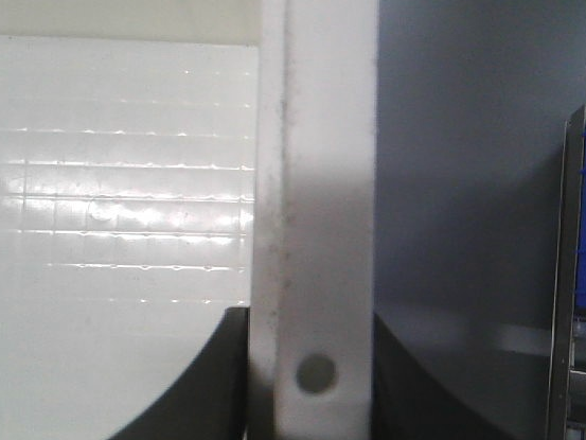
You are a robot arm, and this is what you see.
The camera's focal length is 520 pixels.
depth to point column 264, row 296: 8 cm
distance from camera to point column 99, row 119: 29 cm
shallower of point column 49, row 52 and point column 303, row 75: point column 303, row 75
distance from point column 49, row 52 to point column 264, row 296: 27 cm
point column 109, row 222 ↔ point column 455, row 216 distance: 85 cm
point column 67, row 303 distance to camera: 29 cm
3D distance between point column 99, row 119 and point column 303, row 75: 24 cm
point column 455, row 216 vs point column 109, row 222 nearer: point column 109, row 222
